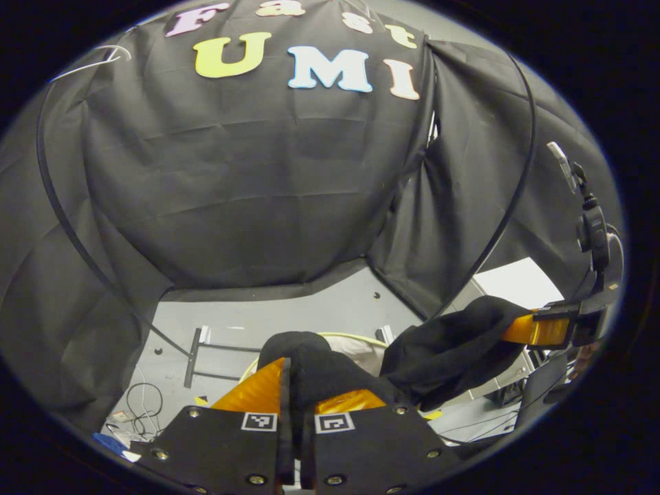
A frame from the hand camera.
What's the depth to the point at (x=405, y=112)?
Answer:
79.8 centimeters
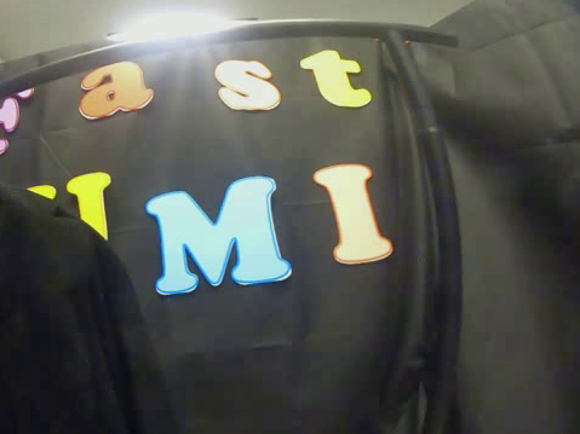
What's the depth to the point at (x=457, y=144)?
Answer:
93.3 centimeters
